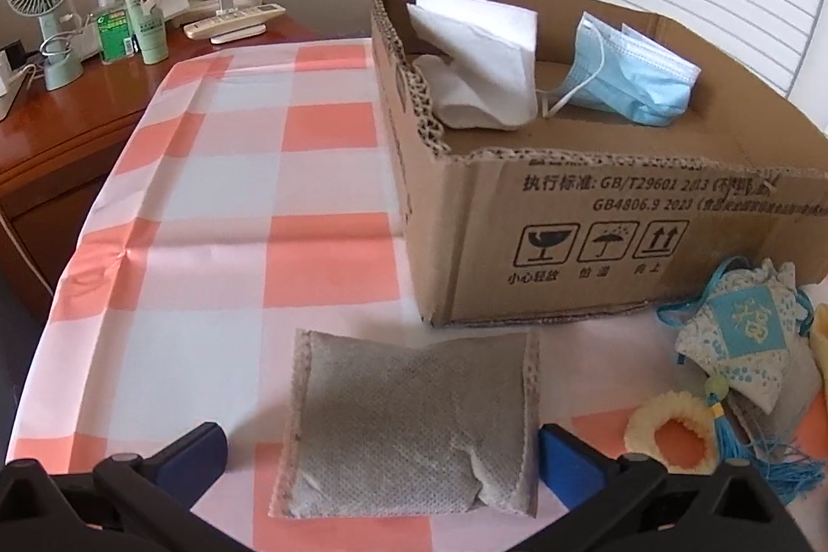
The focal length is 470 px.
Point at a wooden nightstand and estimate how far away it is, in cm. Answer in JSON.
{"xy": [52, 144], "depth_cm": 38.4}
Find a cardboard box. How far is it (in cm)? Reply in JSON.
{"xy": [627, 245], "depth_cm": 15.1}
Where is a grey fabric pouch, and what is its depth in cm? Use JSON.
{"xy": [409, 426], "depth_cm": 13.6}
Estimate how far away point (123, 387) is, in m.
0.161
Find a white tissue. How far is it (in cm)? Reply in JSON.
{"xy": [475, 62], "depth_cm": 22.6}
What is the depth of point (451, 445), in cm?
13.3
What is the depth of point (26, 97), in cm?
47.4
